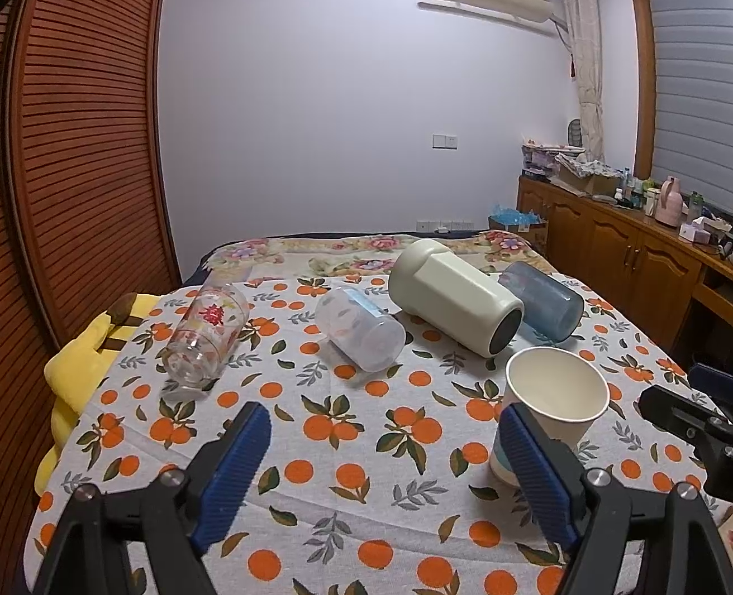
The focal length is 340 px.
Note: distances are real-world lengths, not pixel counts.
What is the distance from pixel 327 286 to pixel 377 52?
1.965 m

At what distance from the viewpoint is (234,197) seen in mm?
2077

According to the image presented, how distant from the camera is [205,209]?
2.083 meters

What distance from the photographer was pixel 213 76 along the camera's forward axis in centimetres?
167.1

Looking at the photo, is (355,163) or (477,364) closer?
(477,364)

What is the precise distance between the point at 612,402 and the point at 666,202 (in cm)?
154.7

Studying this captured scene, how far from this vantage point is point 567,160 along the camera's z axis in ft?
5.237

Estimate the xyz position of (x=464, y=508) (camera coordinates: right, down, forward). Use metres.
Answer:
(0.063, 0.138, 0.188)

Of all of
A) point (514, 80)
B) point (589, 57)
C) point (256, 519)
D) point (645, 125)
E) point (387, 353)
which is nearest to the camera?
point (256, 519)

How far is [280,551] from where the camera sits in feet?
0.524

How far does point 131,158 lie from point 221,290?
0.930 meters

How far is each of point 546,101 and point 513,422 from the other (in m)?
2.648

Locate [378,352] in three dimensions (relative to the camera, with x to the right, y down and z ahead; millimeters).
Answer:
(11, 49, 306)

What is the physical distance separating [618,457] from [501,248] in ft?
4.134

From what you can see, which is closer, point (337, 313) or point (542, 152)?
point (337, 313)

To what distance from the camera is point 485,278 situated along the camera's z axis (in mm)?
335

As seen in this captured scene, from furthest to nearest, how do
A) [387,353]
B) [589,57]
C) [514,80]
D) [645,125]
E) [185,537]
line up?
1. [514,80]
2. [589,57]
3. [645,125]
4. [387,353]
5. [185,537]

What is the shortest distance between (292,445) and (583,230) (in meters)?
1.898

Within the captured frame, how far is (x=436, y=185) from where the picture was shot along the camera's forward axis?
2197 mm

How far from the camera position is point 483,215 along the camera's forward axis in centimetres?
232.9

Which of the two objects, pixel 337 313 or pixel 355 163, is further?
pixel 355 163

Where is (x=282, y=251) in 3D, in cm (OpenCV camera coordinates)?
(-33.2, -18.4, 133.2)

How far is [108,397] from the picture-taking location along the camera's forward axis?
10.34 inches
